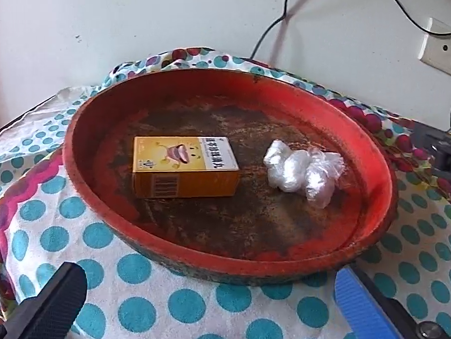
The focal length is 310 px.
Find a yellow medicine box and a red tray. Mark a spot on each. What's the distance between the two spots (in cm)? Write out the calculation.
Yellow medicine box: pixel (169, 168), depth ≈ 24.3 cm
Red tray: pixel (263, 235), depth ≈ 24.0 cm
Offset across the image ≈ 9.3 cm
Depth offset = 24.3 − 24.0 = 0.3 cm
Straight-line distance = √(offset across the image² + depth offset²) = √(9.3² + 0.3²) = 9.3 cm
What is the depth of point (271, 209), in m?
0.27
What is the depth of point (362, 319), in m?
0.08
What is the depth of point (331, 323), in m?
0.18
